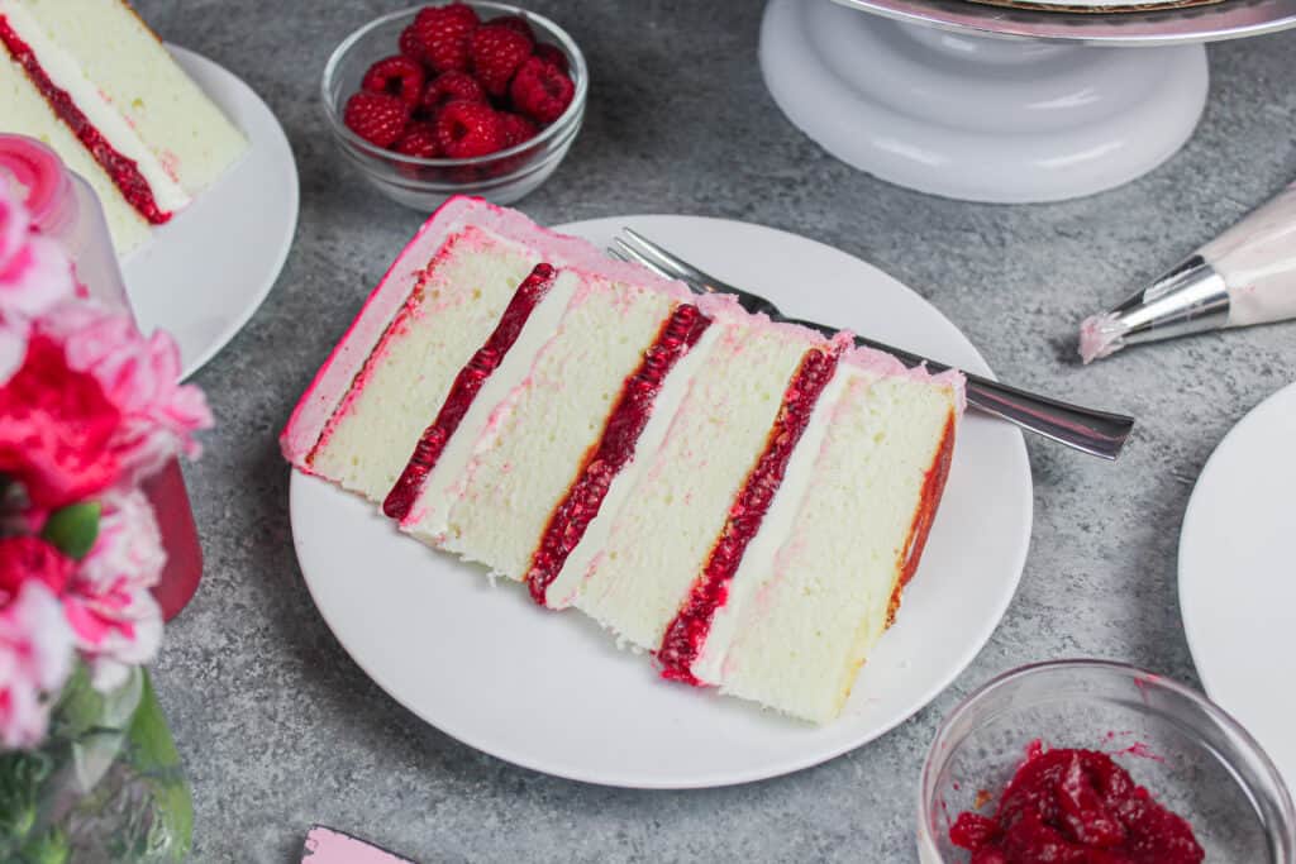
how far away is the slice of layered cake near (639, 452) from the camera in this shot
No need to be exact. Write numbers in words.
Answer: sixty-one centimetres
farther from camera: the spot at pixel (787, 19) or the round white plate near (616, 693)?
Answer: the spot at pixel (787, 19)
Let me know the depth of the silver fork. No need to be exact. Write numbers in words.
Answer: sixty-two centimetres
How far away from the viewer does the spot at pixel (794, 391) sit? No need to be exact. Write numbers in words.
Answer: sixty-one centimetres
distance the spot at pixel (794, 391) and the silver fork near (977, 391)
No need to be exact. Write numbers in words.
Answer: five centimetres
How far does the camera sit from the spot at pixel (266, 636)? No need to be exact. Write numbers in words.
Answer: sixty centimetres
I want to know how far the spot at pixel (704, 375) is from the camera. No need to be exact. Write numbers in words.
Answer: sixty-two centimetres
